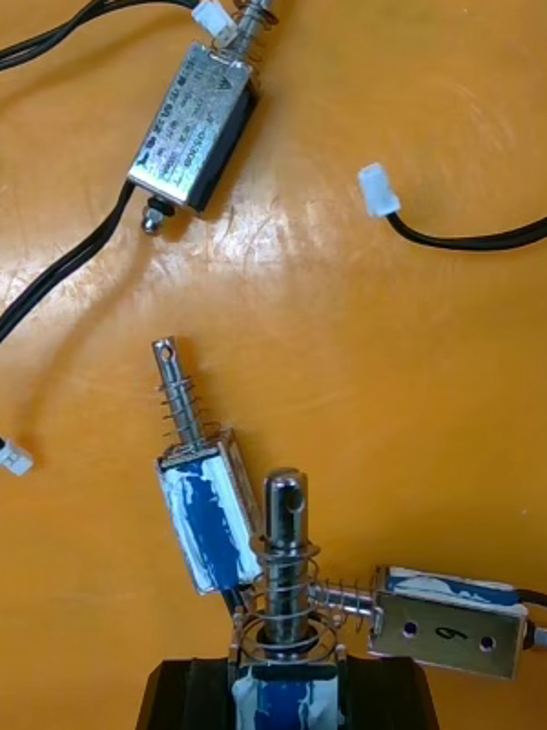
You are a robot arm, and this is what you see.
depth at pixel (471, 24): 0.141 m
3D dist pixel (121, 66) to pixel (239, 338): 0.064 m
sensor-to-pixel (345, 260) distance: 0.149 m
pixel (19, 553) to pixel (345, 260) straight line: 0.100 m
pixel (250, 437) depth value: 0.157 m
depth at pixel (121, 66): 0.152 m
